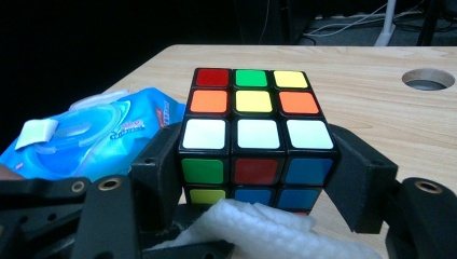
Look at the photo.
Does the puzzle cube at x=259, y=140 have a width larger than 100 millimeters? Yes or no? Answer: No.
